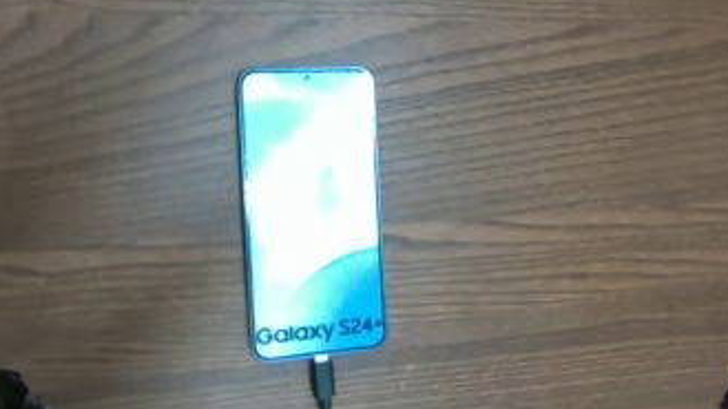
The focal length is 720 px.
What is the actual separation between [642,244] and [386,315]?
18.0 cm

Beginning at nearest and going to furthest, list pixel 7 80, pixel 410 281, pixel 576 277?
1. pixel 7 80
2. pixel 410 281
3. pixel 576 277

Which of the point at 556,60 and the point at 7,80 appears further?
the point at 556,60

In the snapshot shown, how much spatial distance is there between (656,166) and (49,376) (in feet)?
1.250

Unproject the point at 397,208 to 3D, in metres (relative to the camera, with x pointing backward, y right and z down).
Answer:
(-0.422, 0.020, 0.002)

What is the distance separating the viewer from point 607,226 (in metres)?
0.458

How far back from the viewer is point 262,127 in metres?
0.392

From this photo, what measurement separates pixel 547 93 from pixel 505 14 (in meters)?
0.056

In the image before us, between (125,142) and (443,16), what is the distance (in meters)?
0.197

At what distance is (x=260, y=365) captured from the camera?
404mm

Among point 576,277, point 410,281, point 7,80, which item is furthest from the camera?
point 576,277

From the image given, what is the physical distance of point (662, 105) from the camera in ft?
1.535

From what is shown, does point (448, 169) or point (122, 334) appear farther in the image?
point (448, 169)

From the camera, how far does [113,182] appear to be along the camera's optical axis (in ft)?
1.253

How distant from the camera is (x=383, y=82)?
418 millimetres

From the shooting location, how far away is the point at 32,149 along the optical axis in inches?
14.62

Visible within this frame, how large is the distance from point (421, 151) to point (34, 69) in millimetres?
214

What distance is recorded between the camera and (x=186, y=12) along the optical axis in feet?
1.276

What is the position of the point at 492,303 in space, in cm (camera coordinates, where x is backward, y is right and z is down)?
(-43.9, 7.8, 6.0)

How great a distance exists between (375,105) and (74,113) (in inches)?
6.40

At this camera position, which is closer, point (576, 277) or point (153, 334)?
point (153, 334)

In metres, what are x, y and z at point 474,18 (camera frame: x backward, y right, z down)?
(-0.432, 0.068, -0.114)

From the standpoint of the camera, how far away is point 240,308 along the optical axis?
400 mm
